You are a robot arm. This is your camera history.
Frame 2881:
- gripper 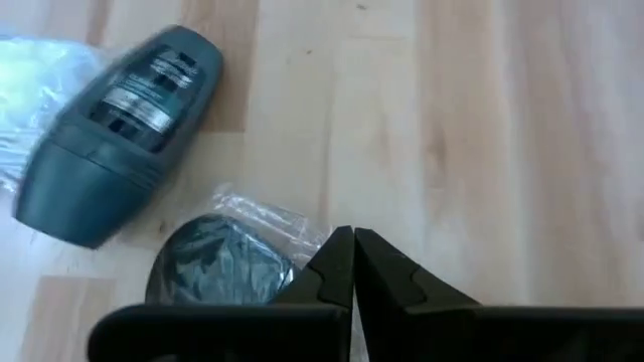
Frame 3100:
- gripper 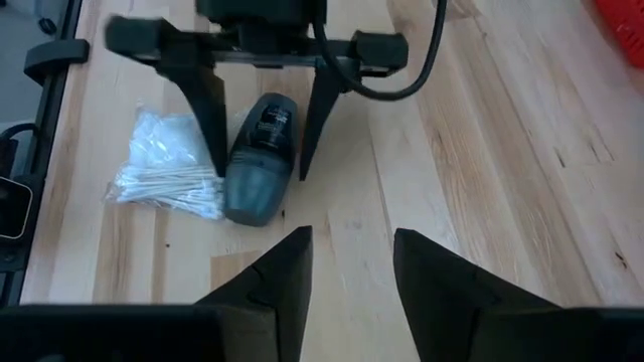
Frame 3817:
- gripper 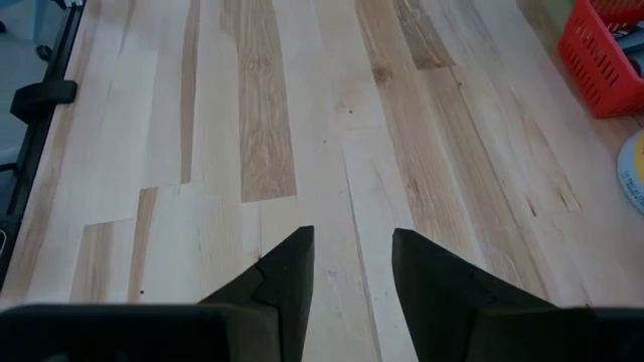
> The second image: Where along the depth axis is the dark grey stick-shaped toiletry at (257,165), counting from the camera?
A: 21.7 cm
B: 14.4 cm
A
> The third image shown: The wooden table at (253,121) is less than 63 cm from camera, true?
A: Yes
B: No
A
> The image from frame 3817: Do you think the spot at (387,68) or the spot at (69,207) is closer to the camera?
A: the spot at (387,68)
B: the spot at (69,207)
B
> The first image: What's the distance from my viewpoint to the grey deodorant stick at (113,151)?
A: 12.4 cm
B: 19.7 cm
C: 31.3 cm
A
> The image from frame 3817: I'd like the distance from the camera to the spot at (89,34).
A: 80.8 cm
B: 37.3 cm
B
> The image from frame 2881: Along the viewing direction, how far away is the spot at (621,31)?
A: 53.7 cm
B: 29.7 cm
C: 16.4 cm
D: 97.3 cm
C
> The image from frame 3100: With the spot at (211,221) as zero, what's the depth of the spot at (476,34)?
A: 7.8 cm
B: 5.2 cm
B
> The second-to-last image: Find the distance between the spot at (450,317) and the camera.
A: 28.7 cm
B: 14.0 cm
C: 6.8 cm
C
